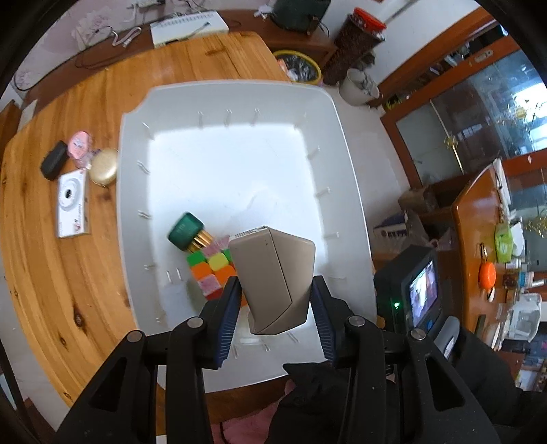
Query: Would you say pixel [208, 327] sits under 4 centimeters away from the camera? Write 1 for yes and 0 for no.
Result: 0
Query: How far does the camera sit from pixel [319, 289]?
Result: 10.0 centimeters
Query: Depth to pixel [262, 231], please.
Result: 10.4 centimeters
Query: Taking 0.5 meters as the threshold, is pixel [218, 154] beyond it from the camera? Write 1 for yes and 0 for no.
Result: 0
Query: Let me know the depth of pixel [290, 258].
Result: 10.4 centimeters
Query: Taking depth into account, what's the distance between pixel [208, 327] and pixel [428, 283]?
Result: 19.3 centimeters
